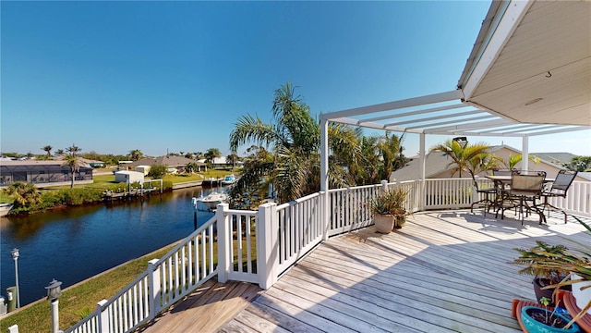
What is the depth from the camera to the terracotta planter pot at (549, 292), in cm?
193.1
